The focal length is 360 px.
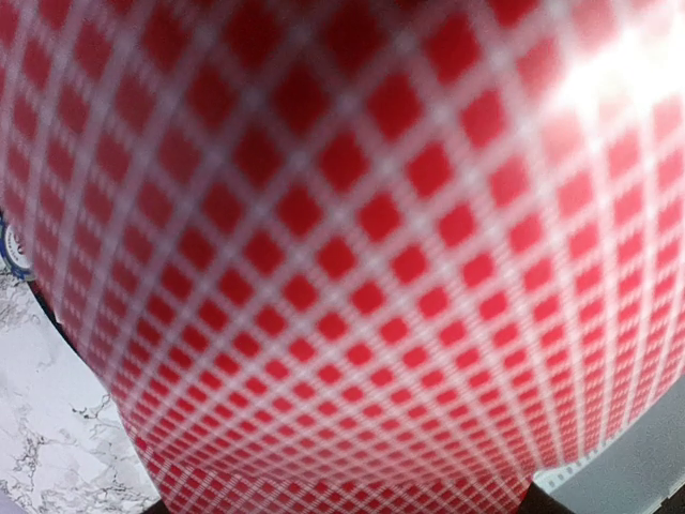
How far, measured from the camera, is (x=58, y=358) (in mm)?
170

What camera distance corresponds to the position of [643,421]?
10.26 inches

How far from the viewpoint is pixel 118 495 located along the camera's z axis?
0.21 m

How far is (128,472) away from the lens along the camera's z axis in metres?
0.20

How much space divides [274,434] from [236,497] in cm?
1.9

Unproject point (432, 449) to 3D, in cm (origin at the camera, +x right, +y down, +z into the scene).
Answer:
(1.1, 2.5, 4.3)

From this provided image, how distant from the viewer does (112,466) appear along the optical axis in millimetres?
202

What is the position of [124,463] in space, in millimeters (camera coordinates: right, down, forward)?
(-164, 145, 202)

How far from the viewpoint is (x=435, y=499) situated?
2.01 inches

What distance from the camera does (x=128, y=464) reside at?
202 mm

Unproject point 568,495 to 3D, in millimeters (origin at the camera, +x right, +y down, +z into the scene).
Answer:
(233, 245, 281)

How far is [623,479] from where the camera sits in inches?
11.56

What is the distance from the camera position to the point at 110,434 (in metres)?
0.19
